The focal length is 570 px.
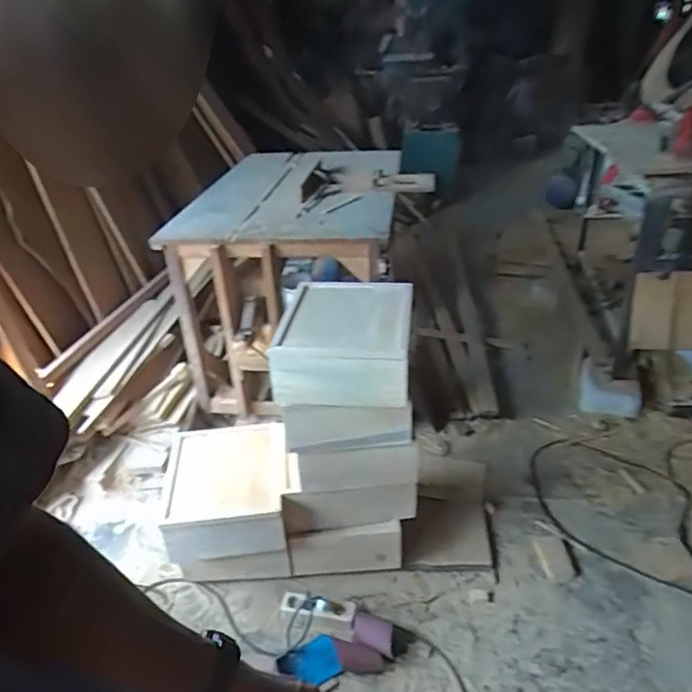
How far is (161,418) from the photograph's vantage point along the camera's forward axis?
195.6 cm

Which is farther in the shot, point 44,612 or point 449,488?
point 449,488

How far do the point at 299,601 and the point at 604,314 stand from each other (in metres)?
1.518

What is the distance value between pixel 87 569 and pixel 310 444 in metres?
0.920

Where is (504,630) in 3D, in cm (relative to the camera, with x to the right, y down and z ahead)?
(39.0, 69.9, 141.1)

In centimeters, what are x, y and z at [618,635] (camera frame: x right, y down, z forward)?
(65.5, 69.5, 137.9)

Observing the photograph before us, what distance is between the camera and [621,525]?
162.0cm

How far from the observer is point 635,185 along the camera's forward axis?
2096 millimetres

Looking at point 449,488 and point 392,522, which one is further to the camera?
point 449,488

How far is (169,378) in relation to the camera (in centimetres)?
202.6

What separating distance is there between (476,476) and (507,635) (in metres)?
0.511

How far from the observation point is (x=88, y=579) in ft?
1.395

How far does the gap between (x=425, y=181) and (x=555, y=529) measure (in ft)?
3.916

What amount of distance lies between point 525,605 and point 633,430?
2.503 feet

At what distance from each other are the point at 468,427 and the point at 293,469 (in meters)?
0.825

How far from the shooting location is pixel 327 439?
1.330 m

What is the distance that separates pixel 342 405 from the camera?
4.207 ft

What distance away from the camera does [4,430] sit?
38.8 centimetres

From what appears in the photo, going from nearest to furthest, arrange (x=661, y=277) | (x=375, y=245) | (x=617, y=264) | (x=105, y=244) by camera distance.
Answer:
(x=375, y=245), (x=661, y=277), (x=105, y=244), (x=617, y=264)

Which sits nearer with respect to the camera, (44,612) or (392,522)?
(44,612)

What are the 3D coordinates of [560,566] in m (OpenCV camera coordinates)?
(0.579, 0.596, 1.551)

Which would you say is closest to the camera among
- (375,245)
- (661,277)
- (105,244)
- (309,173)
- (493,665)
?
(493,665)

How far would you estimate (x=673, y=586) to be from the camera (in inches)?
57.94
